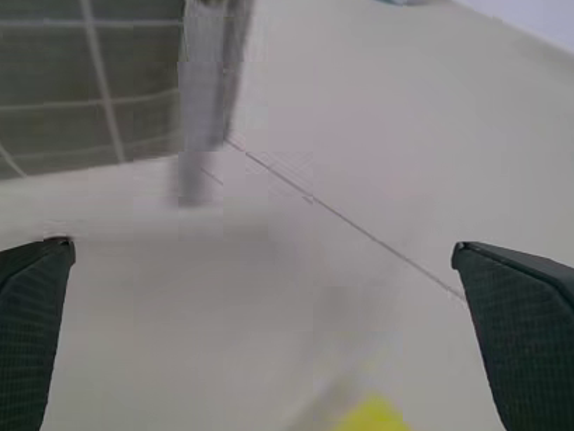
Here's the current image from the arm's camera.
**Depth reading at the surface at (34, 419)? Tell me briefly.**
The surface at (34, 419) sits 76 mm from the camera.

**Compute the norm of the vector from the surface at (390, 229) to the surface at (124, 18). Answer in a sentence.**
In the real scene, the surface at (390, 229) and the surface at (124, 18) are separated by 208 mm, point to point.

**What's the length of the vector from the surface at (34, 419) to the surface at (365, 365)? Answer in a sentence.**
The actual distance between the surface at (34, 419) and the surface at (365, 365) is close to 184 mm.

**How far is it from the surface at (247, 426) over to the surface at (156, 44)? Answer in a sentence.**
A string stretched from the surface at (247, 426) to the surface at (156, 44) would measure 143 mm.

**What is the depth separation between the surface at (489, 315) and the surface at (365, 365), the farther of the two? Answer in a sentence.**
Relative to the camera, the surface at (365, 365) is deeper than the surface at (489, 315) by 147 mm.

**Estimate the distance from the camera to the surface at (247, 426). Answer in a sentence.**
The camera sees the surface at (247, 426) at a depth of 211 mm.

